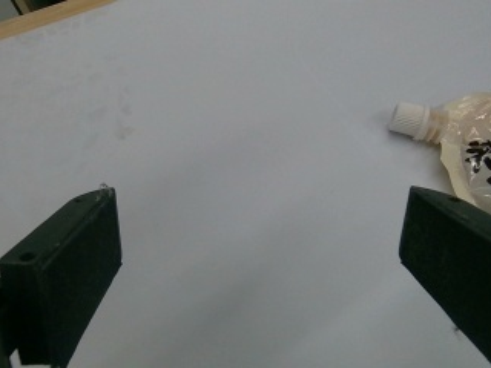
Quick check: the white cap wider than 4 centimeters?
a) No
b) Yes
Answer: a
What is the depth value of the packet?
a) 10 centimeters
b) 6 centimeters
c) 18 centimeters
d) 3 centimeters
Answer: c
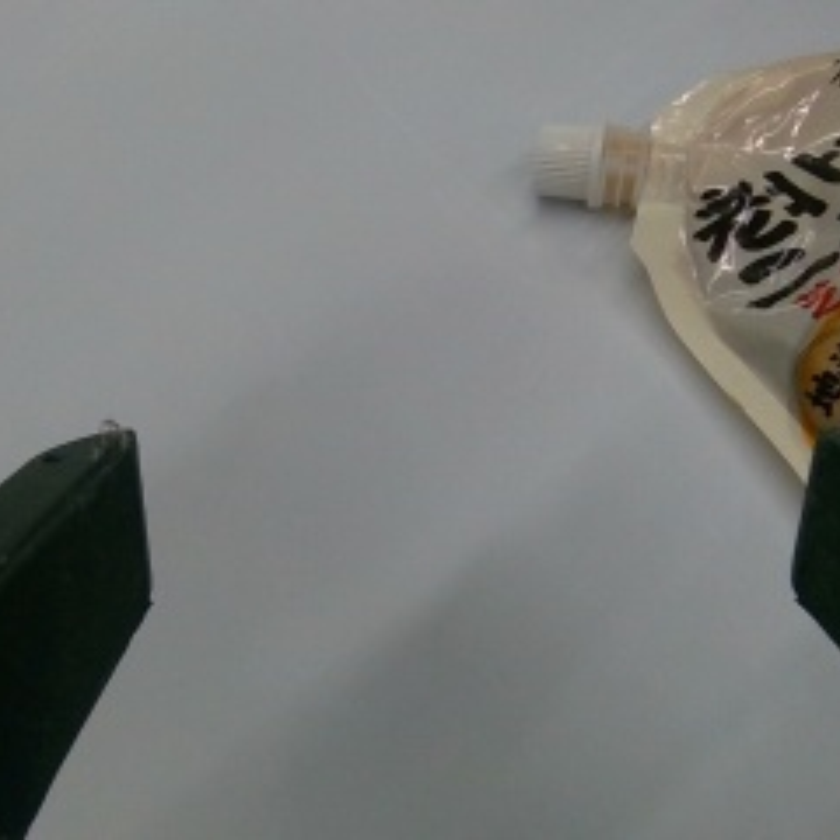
What is the depth value of the white cap?
a) 18 centimeters
b) 28 centimeters
Answer: a
